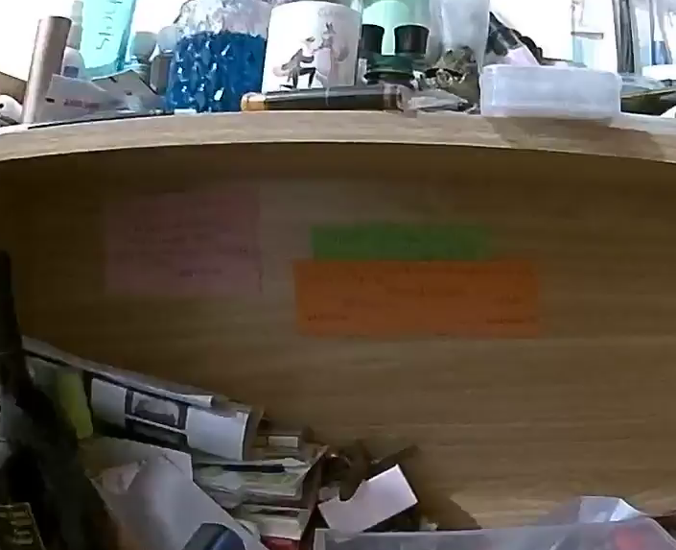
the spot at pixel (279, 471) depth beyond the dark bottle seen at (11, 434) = 0.116 meters
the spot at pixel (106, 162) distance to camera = 0.335 meters
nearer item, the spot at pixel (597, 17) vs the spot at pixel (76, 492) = the spot at pixel (76, 492)
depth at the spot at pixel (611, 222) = 0.467 meters
